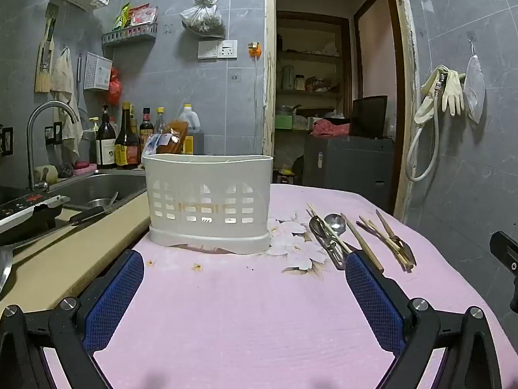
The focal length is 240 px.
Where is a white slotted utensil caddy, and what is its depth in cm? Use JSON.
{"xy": [208, 203], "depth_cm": 31.4}
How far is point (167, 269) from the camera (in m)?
0.279
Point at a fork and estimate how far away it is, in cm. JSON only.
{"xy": [404, 248], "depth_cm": 29.2}
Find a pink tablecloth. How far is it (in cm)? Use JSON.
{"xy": [241, 311], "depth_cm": 21.3}
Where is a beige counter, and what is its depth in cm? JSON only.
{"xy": [45, 272], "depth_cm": 21.7}
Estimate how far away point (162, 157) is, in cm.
36.0
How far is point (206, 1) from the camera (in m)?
0.807
